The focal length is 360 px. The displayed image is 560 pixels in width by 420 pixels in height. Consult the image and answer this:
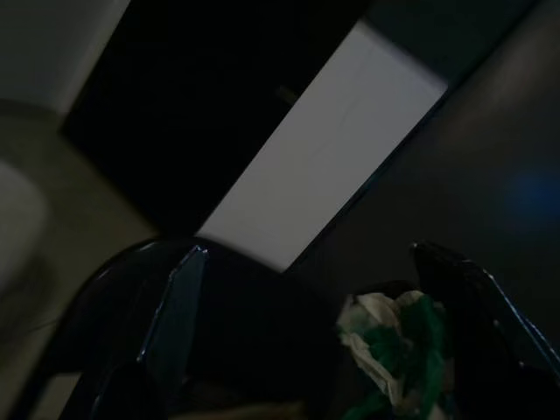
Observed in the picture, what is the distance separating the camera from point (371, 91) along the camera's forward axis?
19.27 inches

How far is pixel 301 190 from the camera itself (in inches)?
19.83

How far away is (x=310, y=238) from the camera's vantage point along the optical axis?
50.5cm

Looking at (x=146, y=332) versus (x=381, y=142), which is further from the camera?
(x=381, y=142)

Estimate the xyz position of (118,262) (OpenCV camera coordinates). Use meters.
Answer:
(-0.176, 0.059, 0.380)

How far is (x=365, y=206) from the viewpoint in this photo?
59.6cm

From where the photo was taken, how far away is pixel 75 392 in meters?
0.06

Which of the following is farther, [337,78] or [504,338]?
[337,78]

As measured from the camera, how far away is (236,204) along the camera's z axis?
53.4 centimetres

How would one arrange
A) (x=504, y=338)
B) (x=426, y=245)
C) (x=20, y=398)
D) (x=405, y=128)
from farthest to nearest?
(x=405, y=128) > (x=20, y=398) > (x=426, y=245) > (x=504, y=338)

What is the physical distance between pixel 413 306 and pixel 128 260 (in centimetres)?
35.1

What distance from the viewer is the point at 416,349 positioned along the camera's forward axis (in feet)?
0.28

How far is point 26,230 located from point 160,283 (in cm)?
88.6

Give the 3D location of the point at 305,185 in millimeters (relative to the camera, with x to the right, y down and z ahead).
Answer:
(33, -33, 502)

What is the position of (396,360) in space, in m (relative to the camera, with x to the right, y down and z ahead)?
(0.029, 0.039, 0.090)

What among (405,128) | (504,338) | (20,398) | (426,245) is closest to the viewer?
(504,338)

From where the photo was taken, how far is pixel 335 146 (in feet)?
1.63

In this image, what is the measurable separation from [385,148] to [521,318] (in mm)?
438

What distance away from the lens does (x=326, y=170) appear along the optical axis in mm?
497

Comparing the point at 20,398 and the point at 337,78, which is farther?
the point at 337,78

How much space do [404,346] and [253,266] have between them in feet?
1.23

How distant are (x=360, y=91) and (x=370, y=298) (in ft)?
1.43
